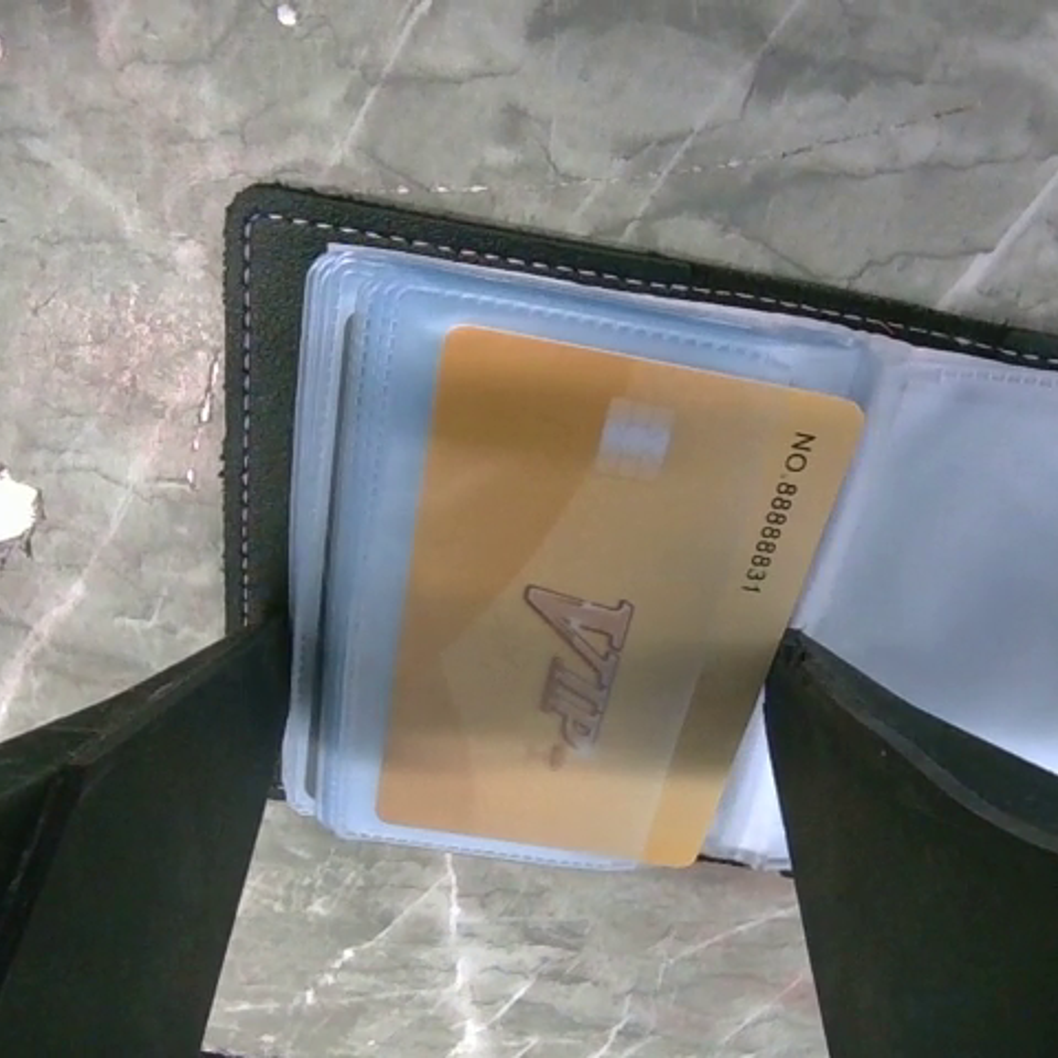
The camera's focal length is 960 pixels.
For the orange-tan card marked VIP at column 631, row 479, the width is 53 mm.
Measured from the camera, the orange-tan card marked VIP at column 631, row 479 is 126 mm away.
